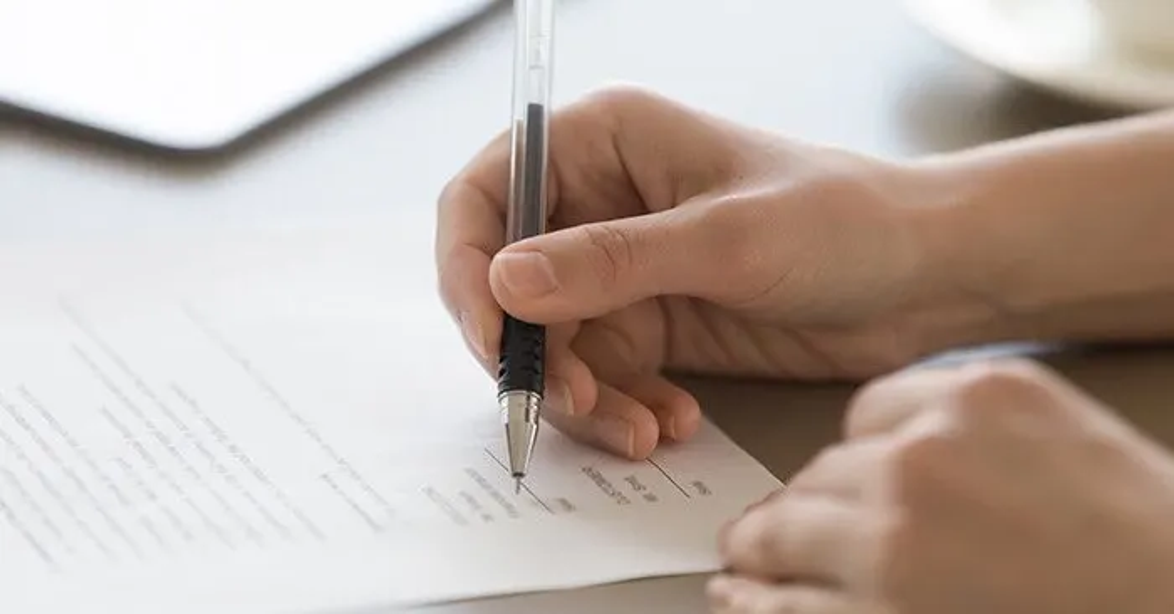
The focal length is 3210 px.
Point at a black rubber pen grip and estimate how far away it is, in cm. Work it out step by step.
Location: (522, 358)
Edges: (522, 322), (522, 390)
Span in the image = 390 - 322 = 68 px
Real span ≈ 1.8 cm
Distance from the camera = focal length × real span / span in the image = 3210 × 1.8 / 68 = 85.0 cm
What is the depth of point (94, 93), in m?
1.034
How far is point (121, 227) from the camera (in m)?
0.969
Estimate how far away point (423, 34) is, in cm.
108.6
